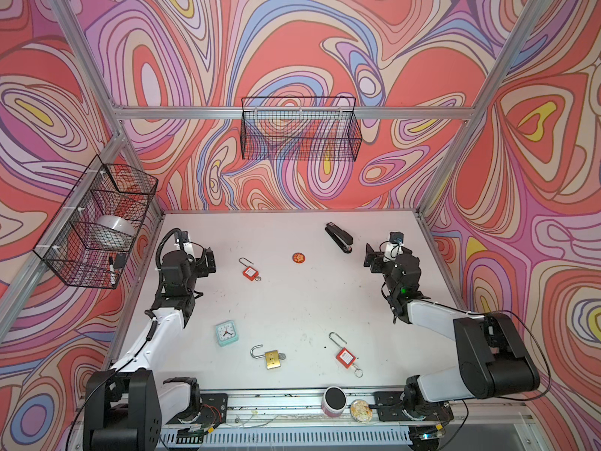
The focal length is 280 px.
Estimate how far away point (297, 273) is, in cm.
103.5
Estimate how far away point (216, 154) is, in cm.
106.8
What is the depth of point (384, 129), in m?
1.01
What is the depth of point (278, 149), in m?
1.07
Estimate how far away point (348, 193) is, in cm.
122.3
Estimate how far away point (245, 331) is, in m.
0.91
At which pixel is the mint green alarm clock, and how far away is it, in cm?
(227, 334), 85.8 cm
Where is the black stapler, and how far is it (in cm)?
(344, 240), 108.3 cm
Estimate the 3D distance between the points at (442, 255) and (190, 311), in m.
1.03
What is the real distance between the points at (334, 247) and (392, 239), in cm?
36.5
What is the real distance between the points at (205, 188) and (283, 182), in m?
0.34
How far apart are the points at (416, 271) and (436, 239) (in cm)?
62.7
